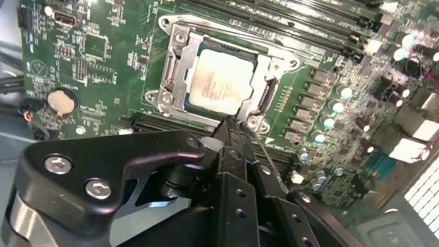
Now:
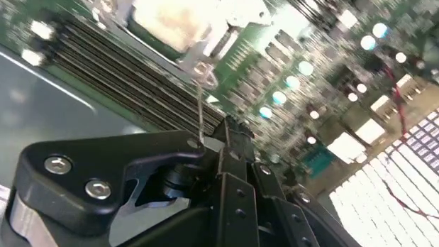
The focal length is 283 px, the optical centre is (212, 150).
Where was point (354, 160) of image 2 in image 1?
[419, 158]
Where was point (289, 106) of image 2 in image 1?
[339, 126]
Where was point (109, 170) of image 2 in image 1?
on the gripper
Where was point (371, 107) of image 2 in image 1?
[421, 107]
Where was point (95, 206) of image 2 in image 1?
on the gripper
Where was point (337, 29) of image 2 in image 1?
[366, 56]
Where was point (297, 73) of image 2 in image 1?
[339, 98]
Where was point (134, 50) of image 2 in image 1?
[194, 122]
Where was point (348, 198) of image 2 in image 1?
[425, 197]
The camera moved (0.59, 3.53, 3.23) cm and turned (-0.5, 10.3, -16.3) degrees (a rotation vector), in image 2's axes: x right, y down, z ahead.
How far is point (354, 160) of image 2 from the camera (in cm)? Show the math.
In image 1: (419, 158)
Lens distortion: small
With the camera's turn undone = (419, 158) rotated by (0.5, -10.3, 16.3) degrees = (341, 200)
Disparity in y = 200 - 160 = 40 px
Pixels from centre = 200 - 150 = 50 px
Depth = (focal length · move down - pixels from centre · move ahead) / disparity = (283 · 3.53 - 50 · 3.23) / 40 = (998.99 - 161.5) / 40 = 837.49 / 40 = 20.9 cm
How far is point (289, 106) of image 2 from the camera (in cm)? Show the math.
In image 1: (339, 126)
Lens distortion: small
With the camera's turn undone = (339, 126) rotated by (0.5, -10.3, 16.3) degrees = (284, 153)
Disparity in y = 153 - 106 = 47 px
Pixels from centre = 153 - 150 = 3 px
Depth = (focal length · move down - pixels from centre · move ahead) / disparity = (283 · 3.53 - 3 · 3.23) / 47 = (998.99 - 9.69) / 47 = 989.3 / 47 = 21.0 cm
